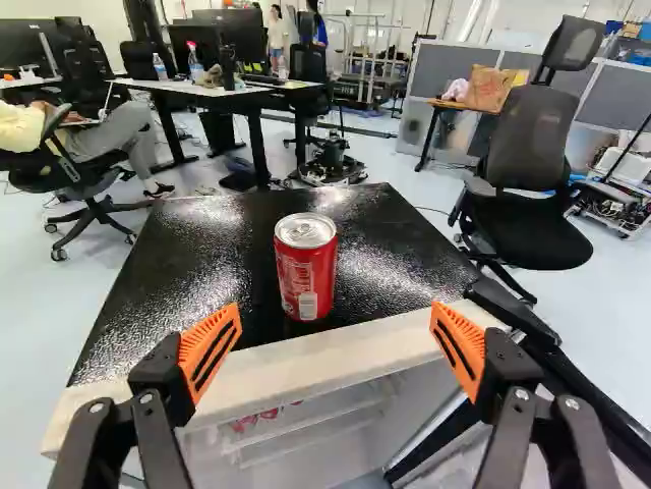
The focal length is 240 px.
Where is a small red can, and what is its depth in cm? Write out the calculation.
Position in the image: (306, 234)
Endpoints: (277, 267), (335, 267)
Size in pixels = 335 − 277 = 58 px
True size ≈ 5.4 cm
Distance = focal length × true size ÷ size in pixels = 240 × 5.4 ÷ 58 = 22.3 cm
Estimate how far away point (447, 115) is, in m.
2.92
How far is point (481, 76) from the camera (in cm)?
218.6
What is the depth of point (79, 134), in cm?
111.5
